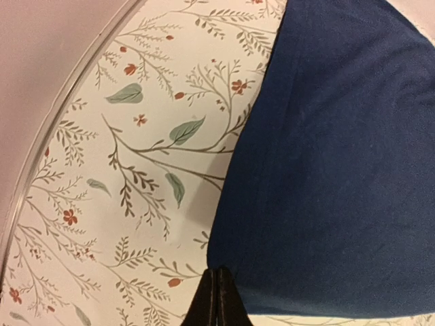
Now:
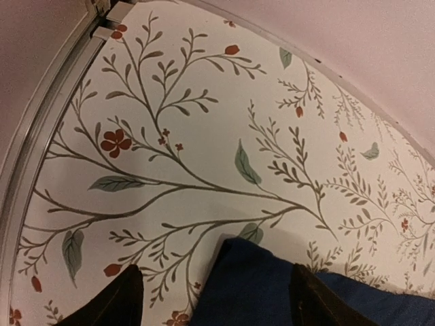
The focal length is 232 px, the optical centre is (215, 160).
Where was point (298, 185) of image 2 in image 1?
out of view
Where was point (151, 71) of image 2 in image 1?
out of view
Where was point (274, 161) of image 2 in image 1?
out of view
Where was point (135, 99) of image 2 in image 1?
out of view
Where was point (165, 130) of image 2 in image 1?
out of view
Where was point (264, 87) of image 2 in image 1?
out of view
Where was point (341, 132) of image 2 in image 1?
out of view
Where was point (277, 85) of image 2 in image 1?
out of view
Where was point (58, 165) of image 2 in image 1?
out of view
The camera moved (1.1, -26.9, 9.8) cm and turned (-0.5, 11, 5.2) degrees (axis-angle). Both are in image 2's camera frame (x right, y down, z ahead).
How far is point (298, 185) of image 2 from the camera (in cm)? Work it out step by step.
Same point in image 1: out of view, so can't triangulate
Estimated depth ≈ 14.2 cm
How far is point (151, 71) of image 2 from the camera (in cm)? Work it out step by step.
Same point in image 1: out of view, so can't triangulate
Estimated depth ≈ 12.6 cm
